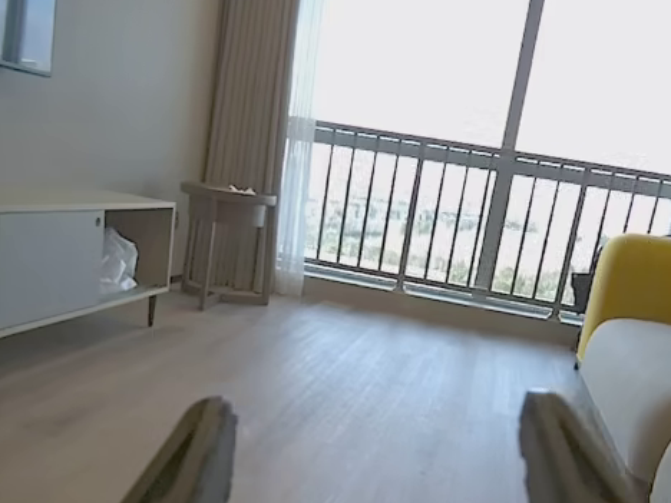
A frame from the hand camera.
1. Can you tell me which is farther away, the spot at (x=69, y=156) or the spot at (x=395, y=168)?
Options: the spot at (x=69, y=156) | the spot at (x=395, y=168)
the spot at (x=395, y=168)
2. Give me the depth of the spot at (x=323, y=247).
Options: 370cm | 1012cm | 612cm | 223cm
370cm
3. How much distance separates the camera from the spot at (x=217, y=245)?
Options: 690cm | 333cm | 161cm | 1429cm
333cm
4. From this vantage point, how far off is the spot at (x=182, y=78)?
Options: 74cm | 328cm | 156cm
328cm
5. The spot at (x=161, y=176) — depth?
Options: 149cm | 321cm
321cm
